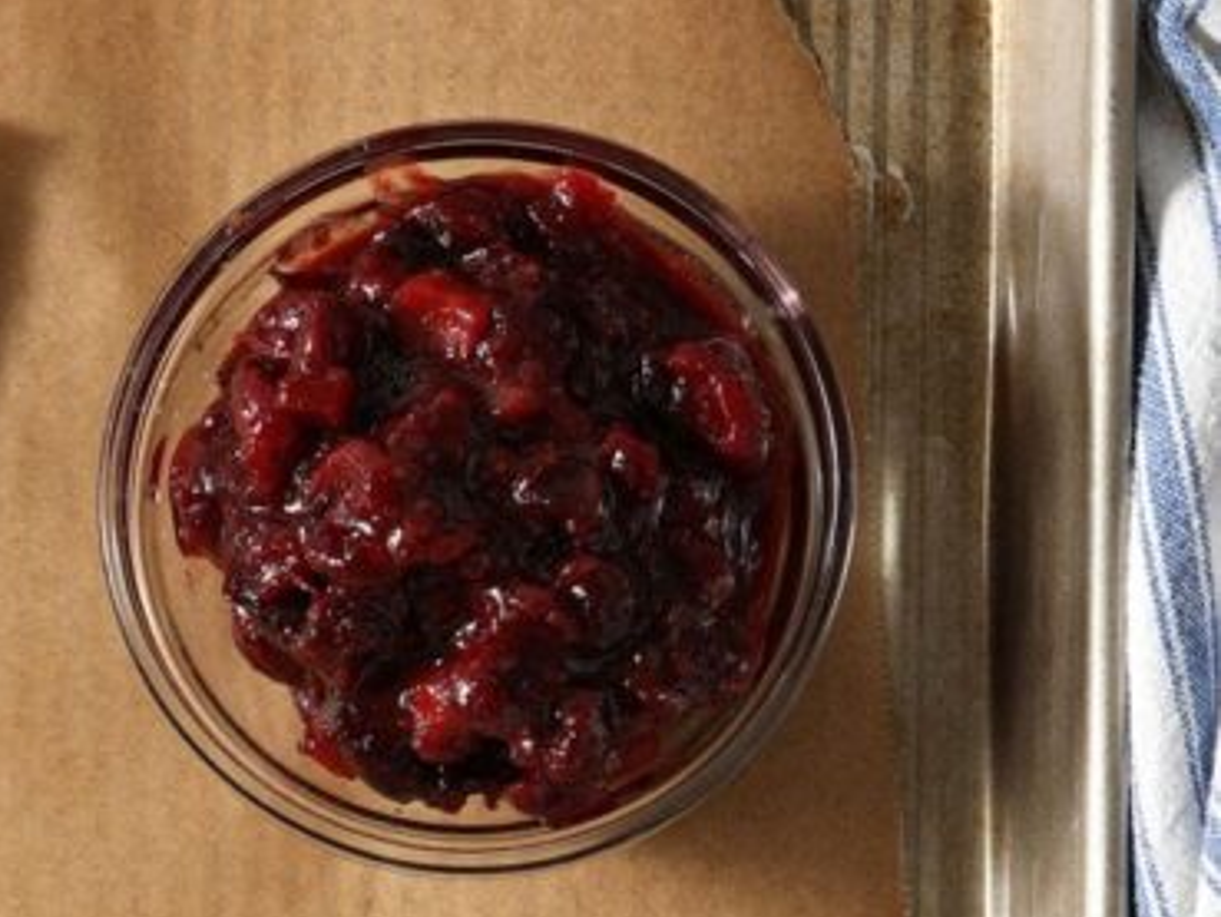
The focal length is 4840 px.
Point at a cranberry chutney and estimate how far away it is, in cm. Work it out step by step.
Position in the image: (494, 488)
Opposite edges: (405, 163), (580, 822)
Span in the image = sqrt((580 - 405)**2 + (822 - 163)**2) = 682 px
Actual span ~ 9.5 cm
Distance = focal length * actual span / span in the image = 4840 * 9.5 / 682 = 67.4 cm
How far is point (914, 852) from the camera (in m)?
0.733
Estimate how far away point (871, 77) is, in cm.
73.7
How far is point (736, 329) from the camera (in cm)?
68.9
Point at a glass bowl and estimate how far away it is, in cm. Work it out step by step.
Position in the image: (196, 590)
Opposite edges: (114, 597), (838, 395)
Span in the image = sqrt((838 - 114)**2 + (597 - 395)**2) = 752 px
Actual span ~ 10.9 cm
Distance = focal length * actual span / span in the image = 4840 * 10.9 / 752 = 70.2 cm
